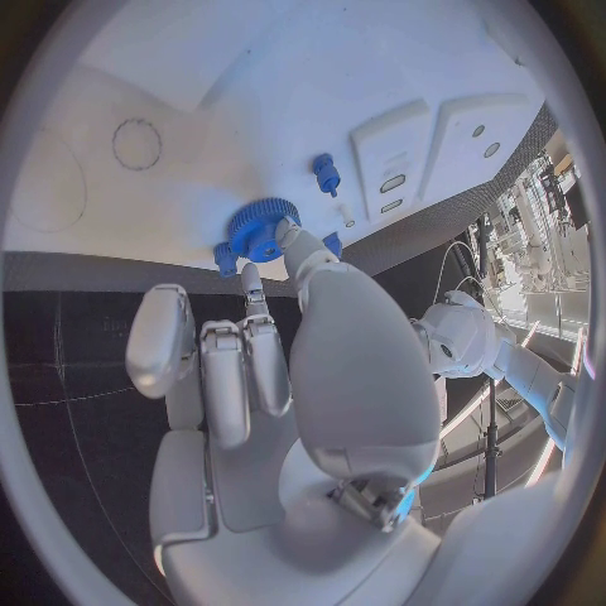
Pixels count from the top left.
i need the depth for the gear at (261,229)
The camera is 116 millimeters from the gear at (261,229).
